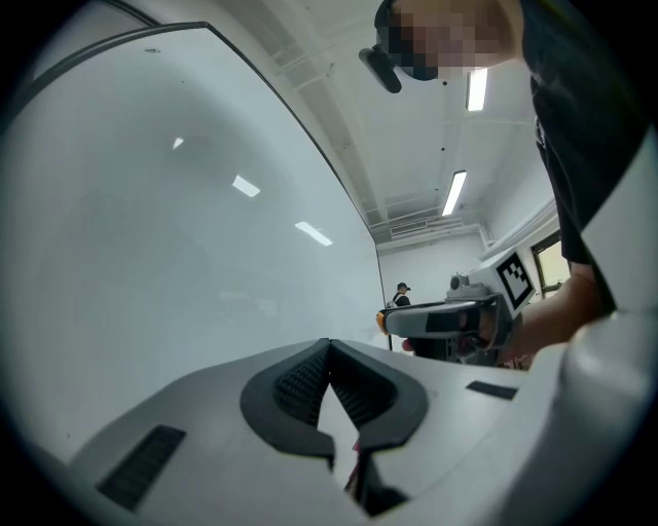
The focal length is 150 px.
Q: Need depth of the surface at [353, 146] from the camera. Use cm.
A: I'd estimate 212.5 centimeters.
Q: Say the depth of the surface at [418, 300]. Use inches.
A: It's roughly 146.4 inches from the lens.
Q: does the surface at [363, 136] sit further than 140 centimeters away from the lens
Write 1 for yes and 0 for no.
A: 1
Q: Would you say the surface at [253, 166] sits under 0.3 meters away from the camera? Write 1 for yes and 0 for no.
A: 1
